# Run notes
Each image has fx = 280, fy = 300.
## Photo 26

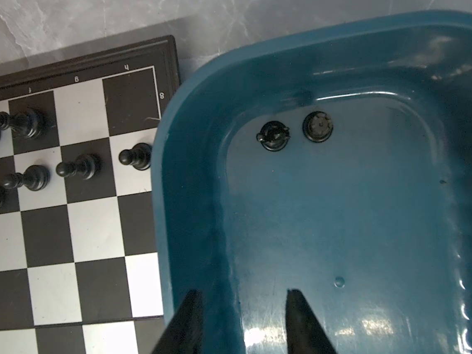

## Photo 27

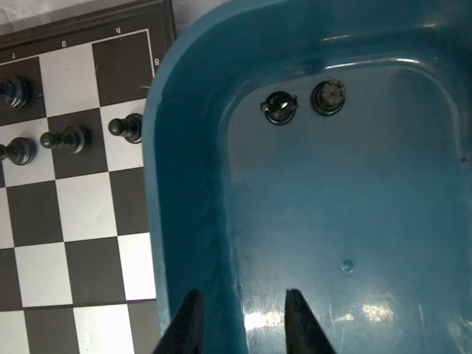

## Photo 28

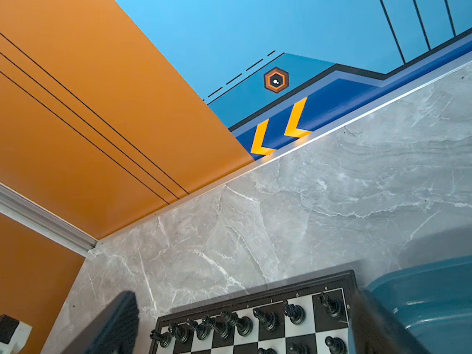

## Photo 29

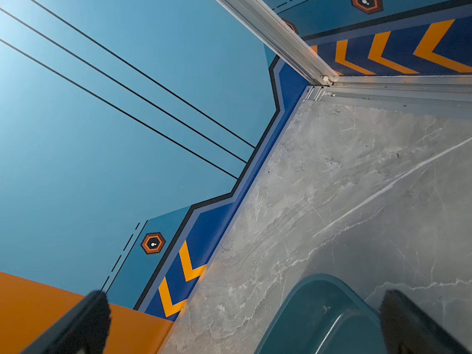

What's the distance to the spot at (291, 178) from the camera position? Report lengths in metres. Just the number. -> 0.479
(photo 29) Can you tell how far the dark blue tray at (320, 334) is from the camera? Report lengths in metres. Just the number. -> 0.311
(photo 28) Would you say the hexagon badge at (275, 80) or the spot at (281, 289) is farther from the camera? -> hexagon badge at (275, 80)
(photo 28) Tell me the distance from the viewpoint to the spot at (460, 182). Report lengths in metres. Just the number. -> 0.305
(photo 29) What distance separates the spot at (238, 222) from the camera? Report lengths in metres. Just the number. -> 0.563
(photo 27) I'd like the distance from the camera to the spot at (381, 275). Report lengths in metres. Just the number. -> 0.161
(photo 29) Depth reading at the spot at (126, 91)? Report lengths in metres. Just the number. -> 0.482
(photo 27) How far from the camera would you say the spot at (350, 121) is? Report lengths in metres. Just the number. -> 0.152
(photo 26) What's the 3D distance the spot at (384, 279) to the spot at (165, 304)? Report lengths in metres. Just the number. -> 0.127
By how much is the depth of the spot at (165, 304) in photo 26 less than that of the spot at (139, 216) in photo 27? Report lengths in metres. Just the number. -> 0.036
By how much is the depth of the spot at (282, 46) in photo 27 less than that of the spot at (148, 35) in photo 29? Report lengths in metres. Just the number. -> 0.339
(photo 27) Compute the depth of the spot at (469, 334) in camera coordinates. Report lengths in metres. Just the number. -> 0.156
